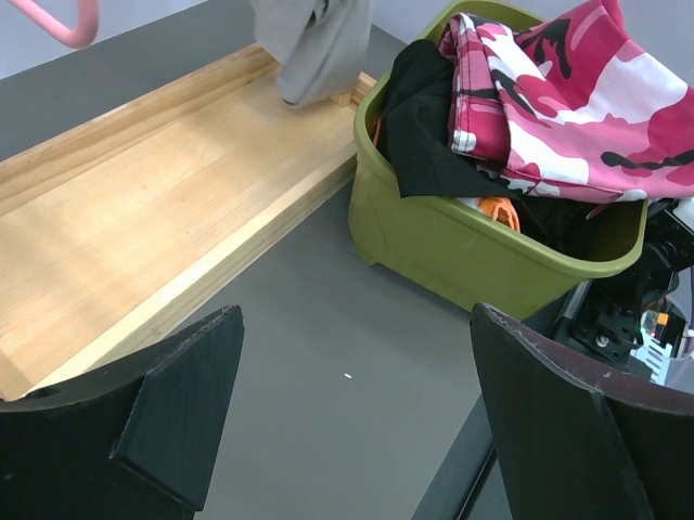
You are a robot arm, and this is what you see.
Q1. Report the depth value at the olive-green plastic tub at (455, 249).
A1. The z-distance from the camera to the olive-green plastic tub at (455, 249) is 38.0 centimetres.

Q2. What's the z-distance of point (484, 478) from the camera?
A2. Point (484, 478) appears at a camera distance of 39.2 centimetres.

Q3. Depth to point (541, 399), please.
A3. Seen from the camera, point (541, 399) lies at a depth of 9.0 centimetres.

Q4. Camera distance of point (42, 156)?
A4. In camera coordinates, point (42, 156) has a depth of 43.8 centimetres.

